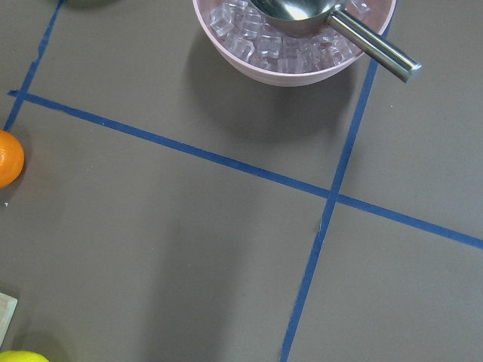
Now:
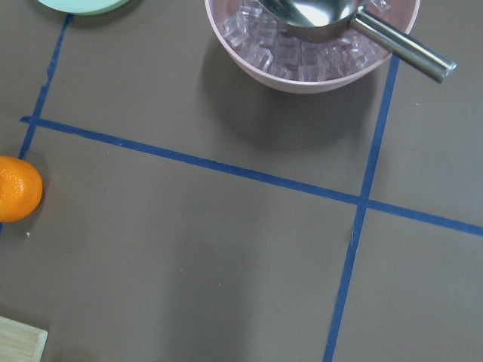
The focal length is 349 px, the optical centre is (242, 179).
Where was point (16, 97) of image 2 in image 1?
[6, 71]
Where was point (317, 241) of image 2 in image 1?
[286, 230]
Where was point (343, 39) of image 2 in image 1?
[323, 37]
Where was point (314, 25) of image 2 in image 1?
[293, 19]
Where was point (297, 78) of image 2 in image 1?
[276, 70]
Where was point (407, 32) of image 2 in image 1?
[380, 32]
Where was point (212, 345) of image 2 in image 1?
[177, 324]
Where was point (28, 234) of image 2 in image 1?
[6, 204]
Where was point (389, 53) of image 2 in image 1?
[362, 52]
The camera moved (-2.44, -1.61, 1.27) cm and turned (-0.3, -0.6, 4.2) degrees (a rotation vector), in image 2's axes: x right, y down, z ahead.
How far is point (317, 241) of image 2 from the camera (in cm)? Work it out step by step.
Same point in image 1: (286, 230)
Lens distortion: small
Corrected for the turn = (286, 230) rotated by (0.3, 0.6, -4.2) degrees = (293, 225)
Shift in x = 293 - 317 = -24 px
Pixels from centre = 293 - 242 = 51 px
Depth = (focal length * move right - pixels from centre * move ahead) / shift = (349 * (-2.44) - 51 * 1.27) / (-24) = (-851.56 - 64.77) / (-24) = -916.33 / (-24) = 38.2 cm
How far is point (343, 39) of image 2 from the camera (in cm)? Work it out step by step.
Same point in image 1: (323, 37)
Lens distortion: small
Corrected for the turn = (323, 37) rotated by (0.3, 0.6, -4.2) degrees = (316, 29)
Shift in x = 316 - 343 = -27 px
Pixels from centre = 316 - 242 = 74 px
Depth = (focal length * move right - pixels from centre * move ahead) / shift = (349 * (-2.44) - 74 * 1.27) / (-27) = (-851.56 - 93.98) / (-27) = -945.54 / (-27) = 35.0 cm
